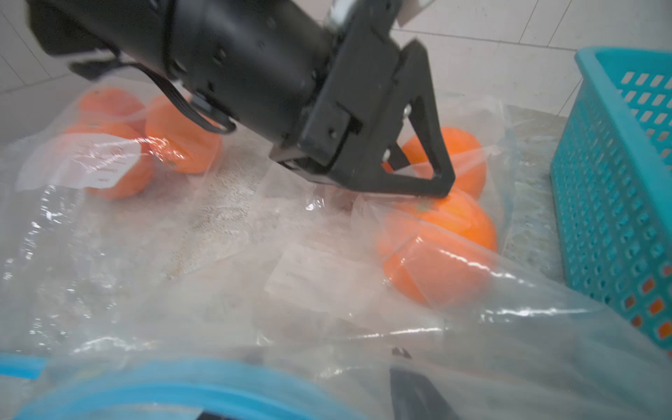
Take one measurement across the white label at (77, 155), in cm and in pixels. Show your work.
Real size ≈ 5.4 cm
Endpoints: (77, 133), (78, 188)
Size in pixels = √((78 − 77)² + (188 − 133)²) = 55 px
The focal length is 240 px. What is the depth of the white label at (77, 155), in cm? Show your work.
Depth = focal length × real size / size in pixels = 240 × 5.4 / 55 = 23.6 cm
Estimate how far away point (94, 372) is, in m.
0.16
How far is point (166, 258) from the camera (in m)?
0.22
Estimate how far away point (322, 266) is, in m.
0.21
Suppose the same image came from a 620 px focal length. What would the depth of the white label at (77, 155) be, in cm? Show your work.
Depth = focal length × real size / size in pixels = 620 × 5.4 / 55 = 60.9 cm
